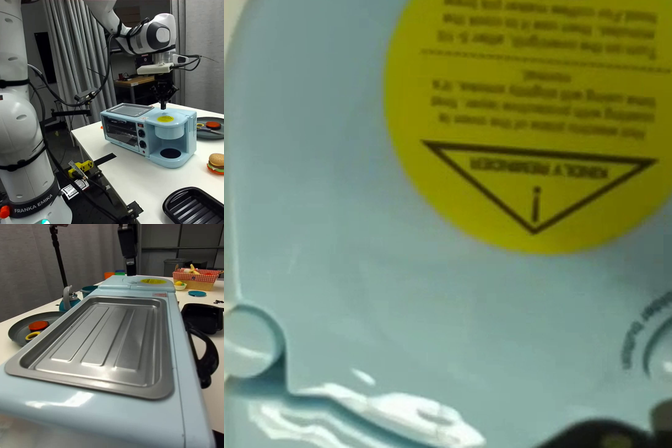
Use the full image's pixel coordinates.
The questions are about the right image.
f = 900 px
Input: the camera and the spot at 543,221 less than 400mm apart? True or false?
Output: true
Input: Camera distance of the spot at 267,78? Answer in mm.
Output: 191mm
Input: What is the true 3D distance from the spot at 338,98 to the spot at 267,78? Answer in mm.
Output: 15mm
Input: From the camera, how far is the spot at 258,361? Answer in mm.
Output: 201mm
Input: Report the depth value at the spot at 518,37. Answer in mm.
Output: 181mm
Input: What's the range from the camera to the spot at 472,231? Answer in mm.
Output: 189mm
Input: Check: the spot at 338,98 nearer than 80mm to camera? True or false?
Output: false
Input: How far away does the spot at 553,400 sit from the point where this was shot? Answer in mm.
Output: 194mm
